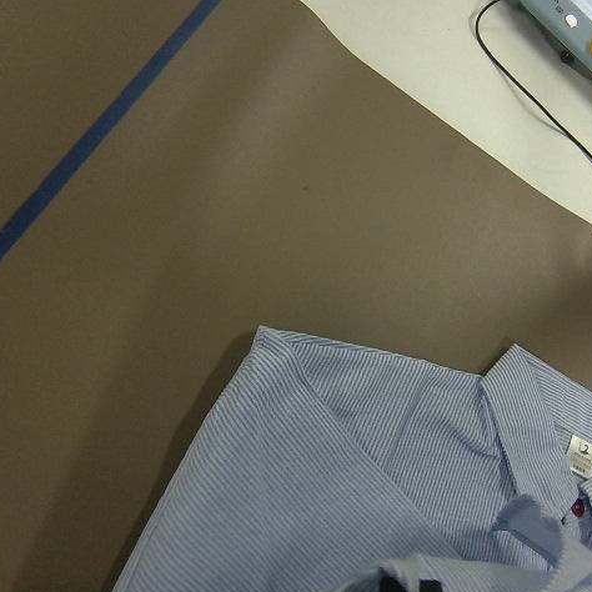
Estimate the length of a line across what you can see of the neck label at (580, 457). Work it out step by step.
Actual size ≈ 2.6 cm
Opposite edges: (573, 472), (589, 442)
Size in pixels = √((589 - 573)² + (472 - 442)²) = 34 px
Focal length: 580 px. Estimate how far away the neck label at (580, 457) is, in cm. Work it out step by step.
Distance from the camera = focal length × actual size / size in pixels = 580 × 2.6 / 34 = 44.4 cm
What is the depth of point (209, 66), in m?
0.383
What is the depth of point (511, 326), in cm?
42.7
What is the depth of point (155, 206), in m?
0.346
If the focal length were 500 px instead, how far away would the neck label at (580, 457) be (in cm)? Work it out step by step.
Distance from the camera = focal length × actual size / size in pixels = 500 × 2.6 / 34 = 38.2 cm
